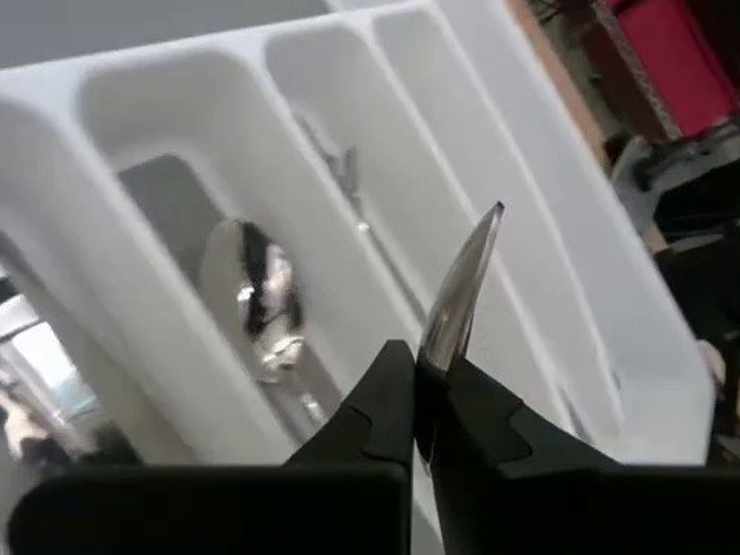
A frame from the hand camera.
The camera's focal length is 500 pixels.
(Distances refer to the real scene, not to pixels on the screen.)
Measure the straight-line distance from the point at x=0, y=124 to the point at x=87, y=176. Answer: around 1.8 cm
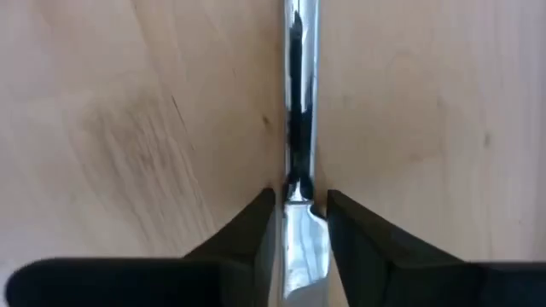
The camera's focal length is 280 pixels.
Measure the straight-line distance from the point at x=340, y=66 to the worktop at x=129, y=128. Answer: around 7.4 cm
